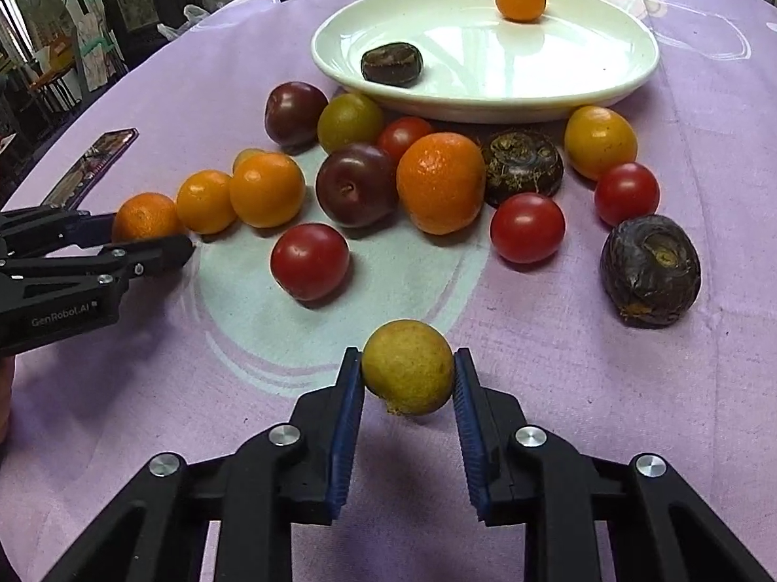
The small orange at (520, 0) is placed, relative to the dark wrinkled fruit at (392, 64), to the right in this shot.
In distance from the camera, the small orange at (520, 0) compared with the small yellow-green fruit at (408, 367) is farther.
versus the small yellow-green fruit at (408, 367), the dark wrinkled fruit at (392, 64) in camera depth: farther
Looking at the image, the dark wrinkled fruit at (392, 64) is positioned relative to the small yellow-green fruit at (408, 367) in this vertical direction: up.
